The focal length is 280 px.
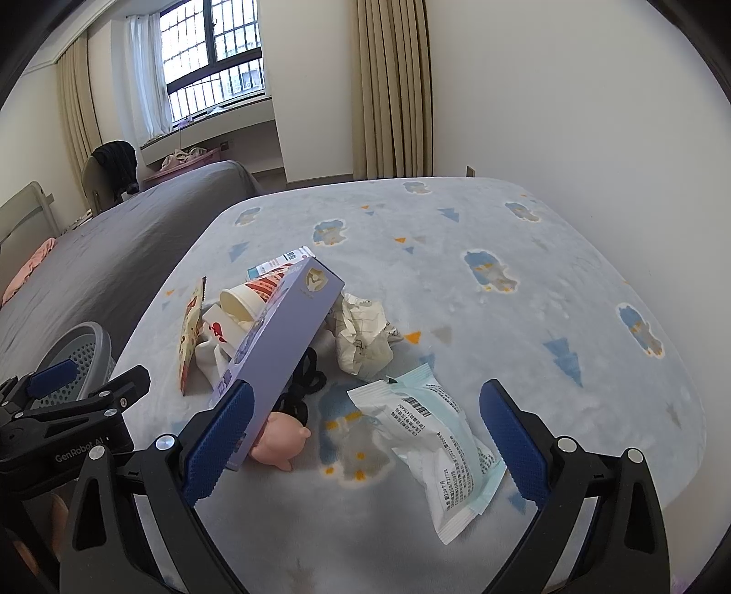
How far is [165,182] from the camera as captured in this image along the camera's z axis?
94.7 cm

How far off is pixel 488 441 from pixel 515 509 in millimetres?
55

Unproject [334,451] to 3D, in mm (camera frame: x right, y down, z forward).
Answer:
(-23, 97, 177)

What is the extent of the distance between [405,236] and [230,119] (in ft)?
7.228

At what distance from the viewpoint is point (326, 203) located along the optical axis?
1.618 ft

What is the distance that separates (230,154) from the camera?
2129mm

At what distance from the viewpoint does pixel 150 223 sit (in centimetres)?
57.0

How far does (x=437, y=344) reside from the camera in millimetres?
239

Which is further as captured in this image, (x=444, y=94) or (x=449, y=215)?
(x=444, y=94)

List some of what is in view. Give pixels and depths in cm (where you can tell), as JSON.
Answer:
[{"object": "barcode", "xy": [416, 406], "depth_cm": 15.4}, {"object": "black hair tie", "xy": [306, 379]}, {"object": "small pink rubbery toy", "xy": [279, 446], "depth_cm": 15.2}]

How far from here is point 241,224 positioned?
47.2 centimetres

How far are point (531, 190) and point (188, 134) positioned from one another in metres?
2.481

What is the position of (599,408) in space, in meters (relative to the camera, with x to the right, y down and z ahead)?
(0.197, 0.081, 0.166)

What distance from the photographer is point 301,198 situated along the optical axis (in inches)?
20.79

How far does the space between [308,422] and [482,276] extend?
0.239 meters

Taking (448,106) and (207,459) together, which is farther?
(448,106)

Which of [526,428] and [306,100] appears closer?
[526,428]

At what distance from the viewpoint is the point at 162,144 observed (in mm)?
1633
